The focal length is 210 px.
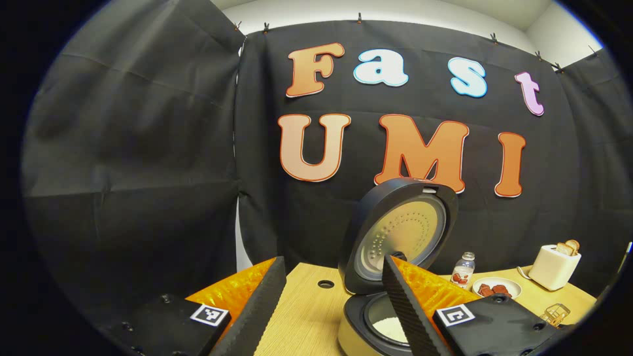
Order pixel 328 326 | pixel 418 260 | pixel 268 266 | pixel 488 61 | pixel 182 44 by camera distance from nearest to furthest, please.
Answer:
pixel 268 266
pixel 418 260
pixel 328 326
pixel 182 44
pixel 488 61

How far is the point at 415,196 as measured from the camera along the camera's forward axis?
0.276 m

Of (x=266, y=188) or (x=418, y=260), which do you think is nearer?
(x=418, y=260)

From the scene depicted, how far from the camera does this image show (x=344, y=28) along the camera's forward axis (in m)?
0.760

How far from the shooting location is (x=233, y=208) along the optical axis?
0.897 meters

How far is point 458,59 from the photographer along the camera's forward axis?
609 mm

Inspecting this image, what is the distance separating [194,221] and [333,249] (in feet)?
1.842

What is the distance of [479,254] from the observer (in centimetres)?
60.6

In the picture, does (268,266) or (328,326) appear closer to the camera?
(268,266)

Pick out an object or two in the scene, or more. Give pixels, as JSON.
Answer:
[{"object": "rice cooker", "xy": [385, 338]}]

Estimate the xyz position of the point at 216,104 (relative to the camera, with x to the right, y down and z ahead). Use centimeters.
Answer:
(-43.5, -35.4, 77.3)

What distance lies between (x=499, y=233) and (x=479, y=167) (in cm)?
33.5

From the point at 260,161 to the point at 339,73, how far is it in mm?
554

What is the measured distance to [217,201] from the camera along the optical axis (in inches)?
31.00

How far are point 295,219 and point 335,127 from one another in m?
0.466

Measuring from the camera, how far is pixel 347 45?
75.7 centimetres

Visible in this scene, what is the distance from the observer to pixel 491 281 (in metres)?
0.456

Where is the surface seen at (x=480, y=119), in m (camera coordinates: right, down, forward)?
(0.637, -0.261, 0.600)
